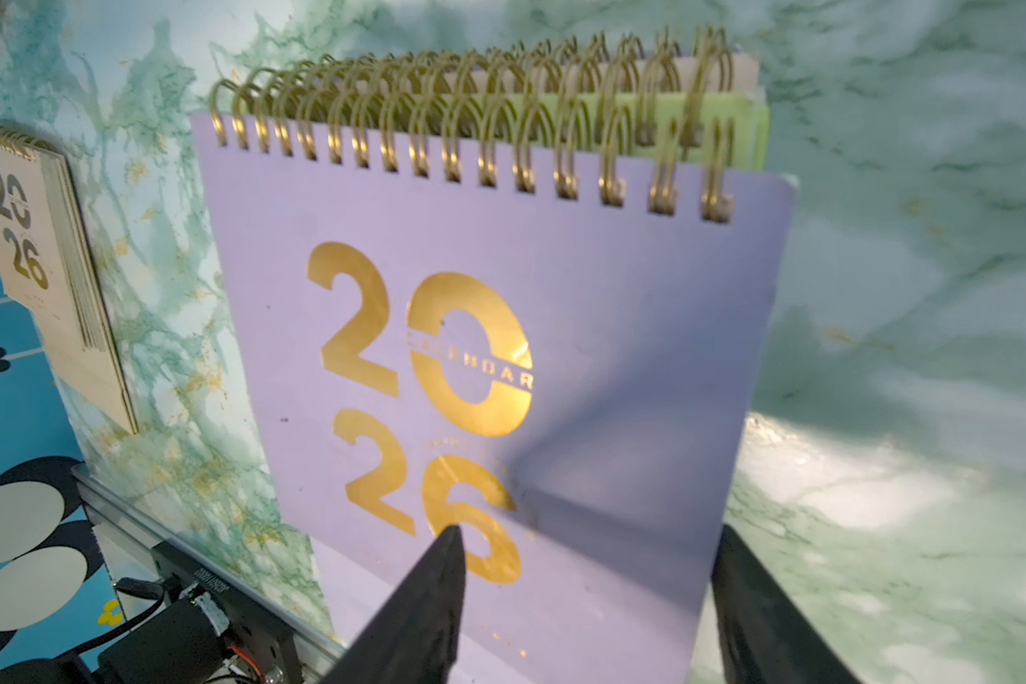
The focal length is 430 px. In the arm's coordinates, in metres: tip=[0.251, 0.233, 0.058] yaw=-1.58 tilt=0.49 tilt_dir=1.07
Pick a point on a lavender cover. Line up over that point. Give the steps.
Lavender cover: pixel (638, 295)
Where the gripper would land: (579, 546)
Gap right in the picture ~ 0.013 m
Gap up in the picture ~ 0.056 m
Picture right, in the arm's axes = (cos(yaw), sin(yaw)) = (cos(-1.58), sin(-1.58)) = (-0.009, -1.000)
Picture up, in the arm's axes = (-sin(yaw), cos(yaw)) = (1.000, -0.009)
Move = gap right * picture right + gap up * picture up = 0.013 * (-0.009, -1.000) + 0.056 * (1.000, -0.009) = (0.056, -0.014) m
Target = tip + move = (0.251, 0.233) + (0.056, -0.014) = (0.307, 0.219) m
Distance to move = sqrt(0.056**2 + (-0.014)**2) = 0.058 m
Already lined up (within 0.02 m)? 0.058 >= 0.02, so no
